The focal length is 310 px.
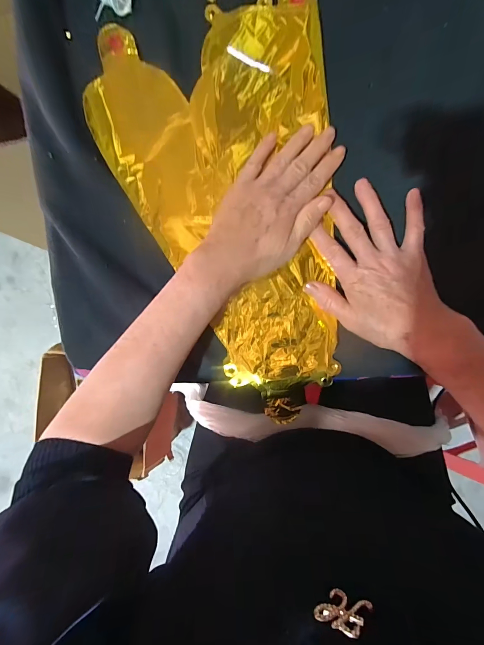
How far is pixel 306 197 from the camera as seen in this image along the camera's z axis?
1.074 feet

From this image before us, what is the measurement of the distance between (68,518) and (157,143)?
358 millimetres

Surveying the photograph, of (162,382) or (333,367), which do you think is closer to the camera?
(162,382)

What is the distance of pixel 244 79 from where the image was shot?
35.3cm

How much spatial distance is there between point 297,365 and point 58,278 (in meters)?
0.286

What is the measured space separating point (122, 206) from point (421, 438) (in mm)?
481

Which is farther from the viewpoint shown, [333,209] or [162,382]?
[333,209]

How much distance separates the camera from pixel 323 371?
1.077 feet

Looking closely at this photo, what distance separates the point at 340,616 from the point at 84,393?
23.3 cm

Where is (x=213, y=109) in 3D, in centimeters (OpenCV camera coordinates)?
(-3.0, -22.5, 35.2)

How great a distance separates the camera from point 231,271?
30.2 cm

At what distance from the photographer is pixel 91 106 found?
0.344 m

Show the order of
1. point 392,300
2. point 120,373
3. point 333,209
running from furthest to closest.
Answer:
1. point 333,209
2. point 392,300
3. point 120,373

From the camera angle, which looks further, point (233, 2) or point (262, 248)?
point (233, 2)

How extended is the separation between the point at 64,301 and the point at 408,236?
0.379m

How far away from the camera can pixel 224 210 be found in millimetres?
323

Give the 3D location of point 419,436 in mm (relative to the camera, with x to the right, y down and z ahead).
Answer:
(248, 160, 420)

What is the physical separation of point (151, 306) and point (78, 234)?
14.2 centimetres

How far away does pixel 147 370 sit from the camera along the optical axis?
26.7 cm

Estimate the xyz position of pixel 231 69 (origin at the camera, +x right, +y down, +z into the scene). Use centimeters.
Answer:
(-1.1, -26.4, 35.2)

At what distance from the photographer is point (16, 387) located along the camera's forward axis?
3.583ft

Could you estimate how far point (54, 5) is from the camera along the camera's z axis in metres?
0.360

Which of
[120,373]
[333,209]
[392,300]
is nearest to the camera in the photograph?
[120,373]
